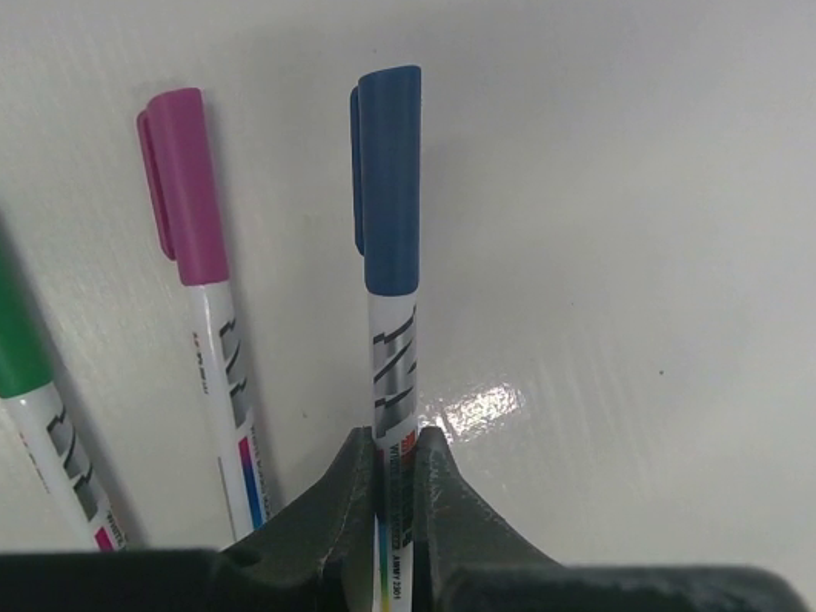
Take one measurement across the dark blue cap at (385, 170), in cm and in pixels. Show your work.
True size ~ 3.9 cm
Edges: (385, 69), (385, 294)
Size in pixels = 294 - 69 = 225 px
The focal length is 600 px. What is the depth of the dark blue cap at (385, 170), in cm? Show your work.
Depth = focal length * true size / size in pixels = 600 * 3.9 / 225 = 10.4 cm
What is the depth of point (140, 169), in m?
0.133
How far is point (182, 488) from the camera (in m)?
0.147
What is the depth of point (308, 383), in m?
0.153
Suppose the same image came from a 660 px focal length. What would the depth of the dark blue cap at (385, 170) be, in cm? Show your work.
Depth = focal length * true size / size in pixels = 660 * 3.9 / 225 = 11.4 cm
